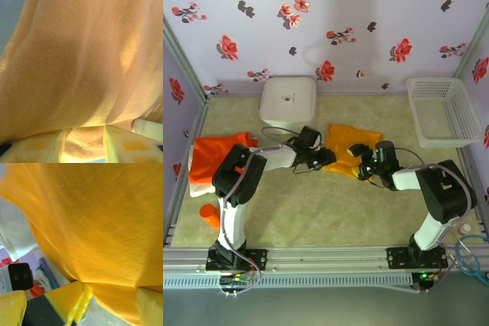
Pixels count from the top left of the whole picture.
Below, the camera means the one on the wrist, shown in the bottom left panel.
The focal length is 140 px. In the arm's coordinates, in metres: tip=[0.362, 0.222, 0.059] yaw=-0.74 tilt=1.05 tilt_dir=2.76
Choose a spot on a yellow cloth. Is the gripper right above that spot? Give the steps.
Yellow cloth: at (112, 221)
Going straight down, the gripper lands at: (110, 276)
Offset right in the image ~ -0.011 m
Offset up in the image ~ 0.043 m
Image right, in the arm's axes = (cos(yaw), sin(yaw)) = (cos(-0.74), sin(-0.74)) = (0.738, -0.674)
Image up, in the arm's axes = (-sin(yaw), cos(yaw)) = (0.674, 0.738)
Move = offset right * image right + offset up * image up = -0.011 * (0.738, -0.674) + 0.043 * (0.674, 0.738) = (0.021, 0.039) m
Goal = tip + move = (0.362, 0.222) + (0.021, 0.039) = (0.383, 0.261) m
Distance to move = sqrt(0.021**2 + 0.039**2) = 0.044 m
Lined up (within 0.02 m)? 0.044 >= 0.02, so no
